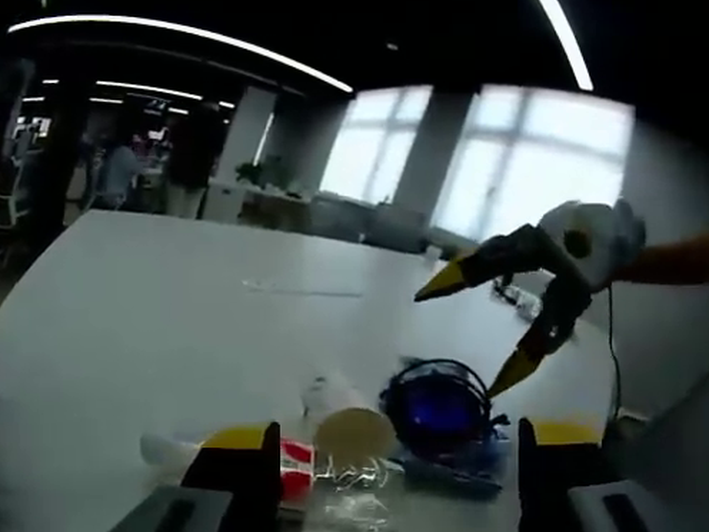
- white table position in the image: (160, 302)
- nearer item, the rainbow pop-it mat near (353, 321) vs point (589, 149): not in the image
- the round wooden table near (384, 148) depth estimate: no round wooden table in view
